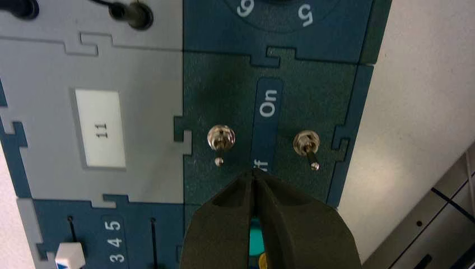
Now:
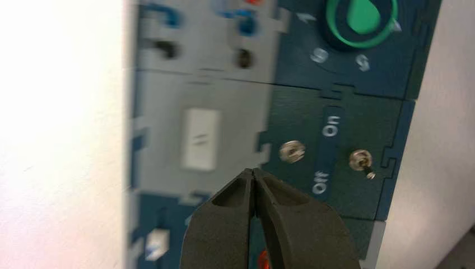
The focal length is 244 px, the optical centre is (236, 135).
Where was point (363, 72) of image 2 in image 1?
[306, 28]
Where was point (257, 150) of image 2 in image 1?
[176, 139]
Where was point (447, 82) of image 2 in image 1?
[415, 36]
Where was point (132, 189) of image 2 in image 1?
[19, 199]
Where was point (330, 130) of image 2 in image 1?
[267, 109]
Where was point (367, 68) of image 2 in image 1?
[310, 21]
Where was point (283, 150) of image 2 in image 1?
[210, 137]
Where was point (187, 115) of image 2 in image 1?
[76, 99]
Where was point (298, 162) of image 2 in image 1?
[230, 150]
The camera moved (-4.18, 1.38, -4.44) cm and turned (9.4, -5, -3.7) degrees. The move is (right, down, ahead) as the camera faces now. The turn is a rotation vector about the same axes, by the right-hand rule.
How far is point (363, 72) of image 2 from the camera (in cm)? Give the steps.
Same point in image 1: (306, 28)
Lens distortion: small
Without the rotation = (306, 28) rotated by (-9.4, 5, 3.7) degrees = (331, 76)
Parallax in x = 331 - 363 = -32 px
Pixels from centre = 331 - 236 = 95 px
Depth = (focal length * move right - pixels from centre * move ahead) / parallax = (244 * (-4.18) - 95 * (-4.44)) / (-32) = (-1019.92 - (-421.8)) / (-32) = -598.12 / (-32) = 18.7 cm
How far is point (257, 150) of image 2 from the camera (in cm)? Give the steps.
Same point in image 1: (176, 139)
Lens distortion: small
Without the rotation = (176, 139) rotated by (-9.4, 5, 3.7) degrees = (196, 176)
Parallax in x = 196 - 257 = -61 px
Pixels from centre = 196 - 236 = -40 px
Depth = (focal length * move right - pixels from centre * move ahead) / parallax = (244 * (-4.18) - (-40) * (-4.44)) / (-61) = (-1019.92 - 177.6) / (-61) = -1197.52 / (-61) = 19.6 cm
